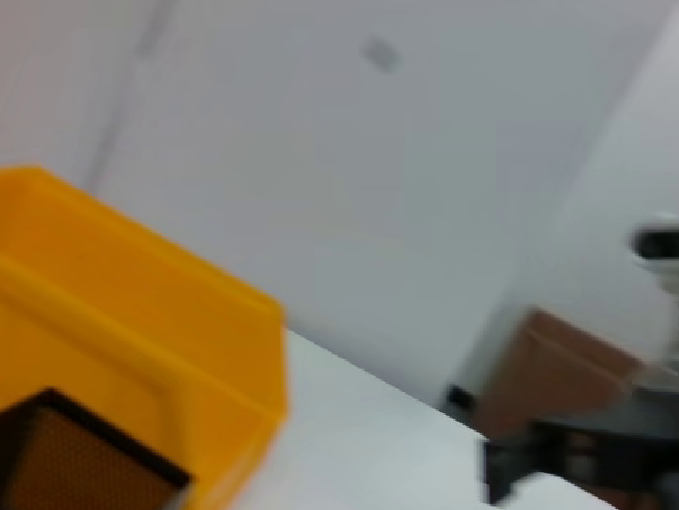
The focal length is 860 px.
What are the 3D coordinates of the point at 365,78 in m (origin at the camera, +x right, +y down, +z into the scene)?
(0.023, -0.154, 0.764)

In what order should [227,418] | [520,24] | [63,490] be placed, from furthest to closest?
1. [520,24]
2. [227,418]
3. [63,490]

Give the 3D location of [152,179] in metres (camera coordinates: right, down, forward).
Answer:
(-0.178, -0.072, 0.822)

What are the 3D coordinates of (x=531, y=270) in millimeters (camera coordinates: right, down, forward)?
(591, 49, 2696)

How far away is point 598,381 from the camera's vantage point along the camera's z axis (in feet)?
7.754

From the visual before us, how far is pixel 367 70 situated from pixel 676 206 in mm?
2072

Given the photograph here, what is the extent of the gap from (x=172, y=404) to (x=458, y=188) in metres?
0.446

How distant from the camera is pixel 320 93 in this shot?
774 millimetres

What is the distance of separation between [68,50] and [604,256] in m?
2.230

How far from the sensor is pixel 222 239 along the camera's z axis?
2.685ft

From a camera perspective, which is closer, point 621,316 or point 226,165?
point 226,165

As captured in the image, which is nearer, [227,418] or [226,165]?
[227,418]

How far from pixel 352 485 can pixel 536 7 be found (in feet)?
1.355

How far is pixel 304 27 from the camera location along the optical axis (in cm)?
76.6

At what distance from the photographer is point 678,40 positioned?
98.47 inches

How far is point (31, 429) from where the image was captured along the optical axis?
1.106 feet

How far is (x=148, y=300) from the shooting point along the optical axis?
0.514 m

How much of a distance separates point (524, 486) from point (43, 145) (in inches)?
19.13

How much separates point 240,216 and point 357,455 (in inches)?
10.80

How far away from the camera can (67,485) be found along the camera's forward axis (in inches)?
13.40

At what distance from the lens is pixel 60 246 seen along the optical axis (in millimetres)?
525

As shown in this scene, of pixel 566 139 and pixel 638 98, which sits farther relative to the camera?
pixel 638 98

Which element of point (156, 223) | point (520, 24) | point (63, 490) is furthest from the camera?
point (156, 223)
